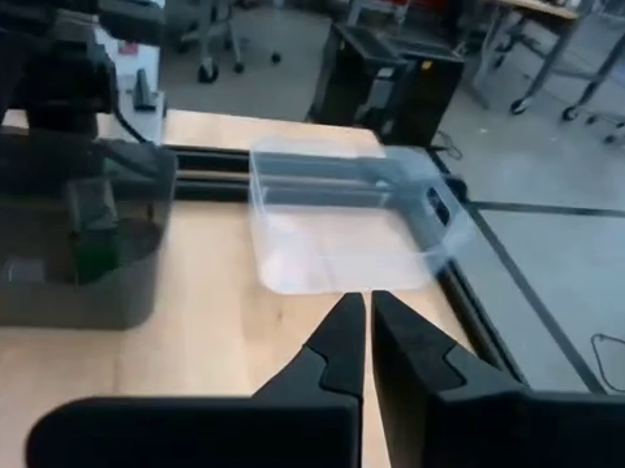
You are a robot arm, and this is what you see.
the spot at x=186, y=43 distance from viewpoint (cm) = 268.3
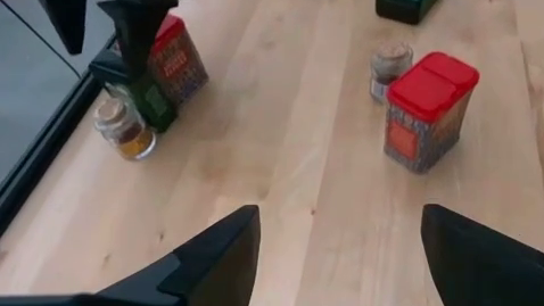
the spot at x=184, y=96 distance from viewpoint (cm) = 43.1
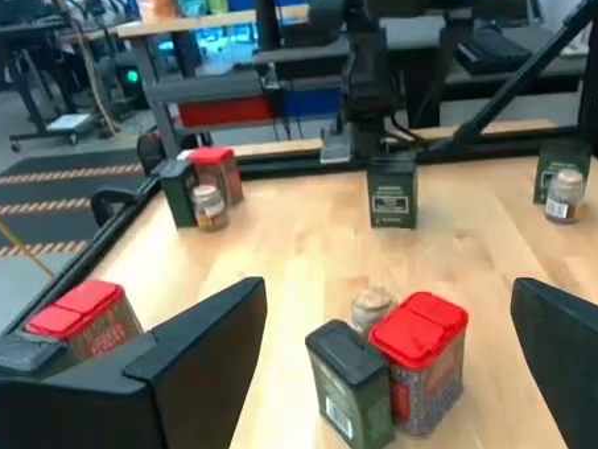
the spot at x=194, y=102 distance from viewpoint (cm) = 248.8
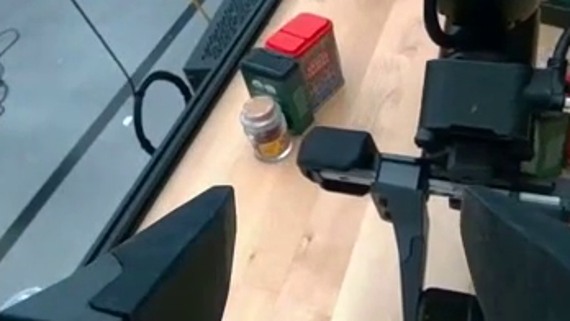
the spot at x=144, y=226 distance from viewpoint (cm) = 51.3
